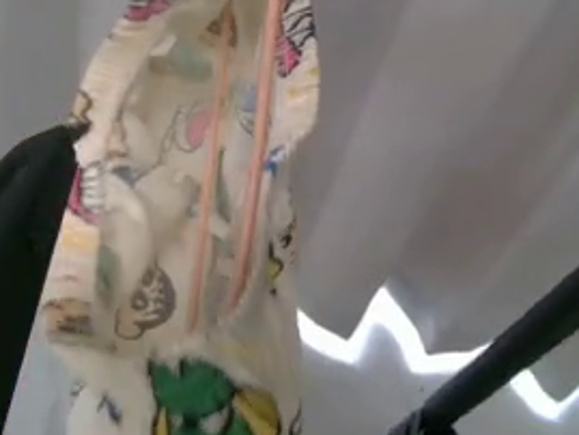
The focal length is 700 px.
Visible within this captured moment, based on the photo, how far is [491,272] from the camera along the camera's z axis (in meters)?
1.08

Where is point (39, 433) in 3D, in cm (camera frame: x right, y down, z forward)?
(-37.7, 32.5, 107.6)

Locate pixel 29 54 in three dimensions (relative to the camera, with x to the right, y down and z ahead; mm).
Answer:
(-355, -222, 931)

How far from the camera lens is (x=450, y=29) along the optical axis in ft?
2.42

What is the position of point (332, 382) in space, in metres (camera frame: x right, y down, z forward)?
(0.073, 0.274, 1.202)

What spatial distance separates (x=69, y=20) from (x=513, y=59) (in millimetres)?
540

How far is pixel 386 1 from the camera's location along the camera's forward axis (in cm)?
72.4

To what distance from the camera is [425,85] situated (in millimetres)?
812

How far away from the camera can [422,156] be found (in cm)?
91.0

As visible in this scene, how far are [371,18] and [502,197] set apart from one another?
1.099ft

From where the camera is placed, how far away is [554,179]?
90.8 centimetres

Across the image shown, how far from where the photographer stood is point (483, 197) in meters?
0.95

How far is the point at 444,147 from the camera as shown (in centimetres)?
89.4

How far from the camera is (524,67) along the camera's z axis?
766 millimetres
